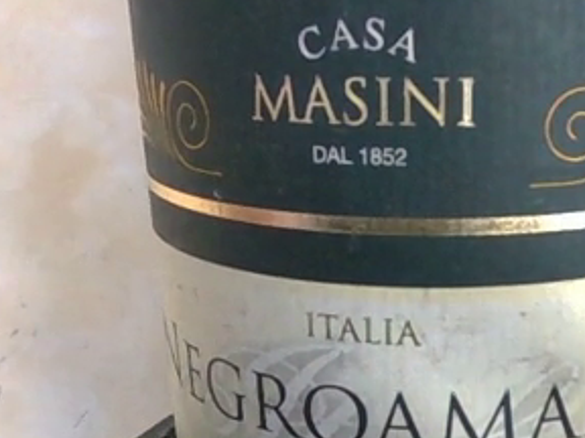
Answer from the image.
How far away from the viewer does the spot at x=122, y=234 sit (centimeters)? 22.5
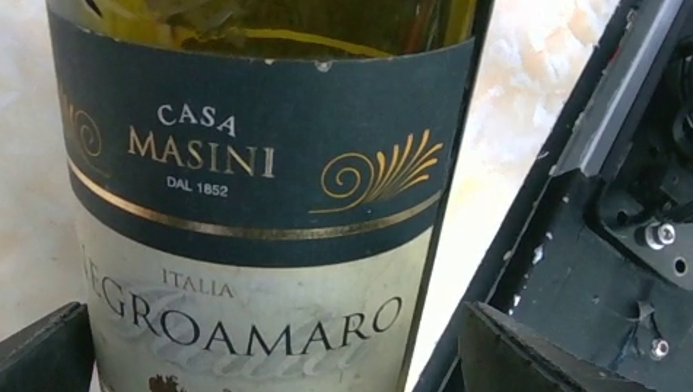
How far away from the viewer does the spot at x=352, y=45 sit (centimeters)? 8.5
